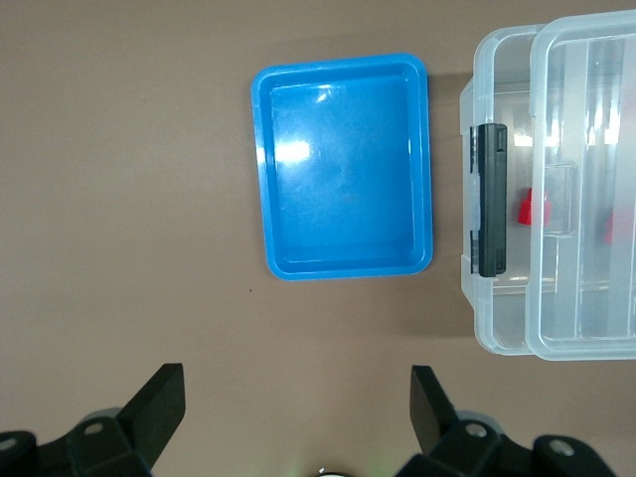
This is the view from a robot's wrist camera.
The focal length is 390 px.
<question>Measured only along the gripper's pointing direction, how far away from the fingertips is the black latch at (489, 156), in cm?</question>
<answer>28.3 centimetres forward.</answer>
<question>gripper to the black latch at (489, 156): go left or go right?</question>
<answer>For the black latch at (489, 156), it's right.</answer>
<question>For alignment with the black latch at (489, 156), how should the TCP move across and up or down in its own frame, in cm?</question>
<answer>You'd move 20.0 centimetres right and 13.6 centimetres up.</answer>
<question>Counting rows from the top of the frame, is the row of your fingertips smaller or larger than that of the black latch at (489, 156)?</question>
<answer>The row number is larger for the fingertips.</answer>
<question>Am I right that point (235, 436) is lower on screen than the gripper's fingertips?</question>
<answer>Yes.</answer>
